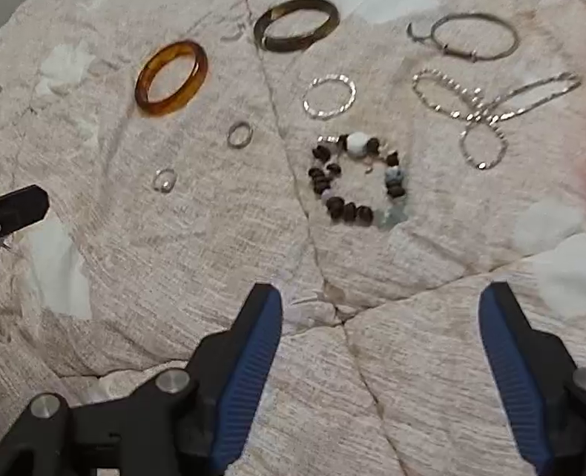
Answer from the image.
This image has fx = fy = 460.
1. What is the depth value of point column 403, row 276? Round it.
About 23 cm
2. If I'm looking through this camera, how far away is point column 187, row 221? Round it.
About 30 cm
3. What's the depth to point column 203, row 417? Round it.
About 8 cm
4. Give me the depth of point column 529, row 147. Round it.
About 24 cm
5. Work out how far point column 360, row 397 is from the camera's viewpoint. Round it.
About 21 cm
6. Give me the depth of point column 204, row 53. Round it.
About 37 cm
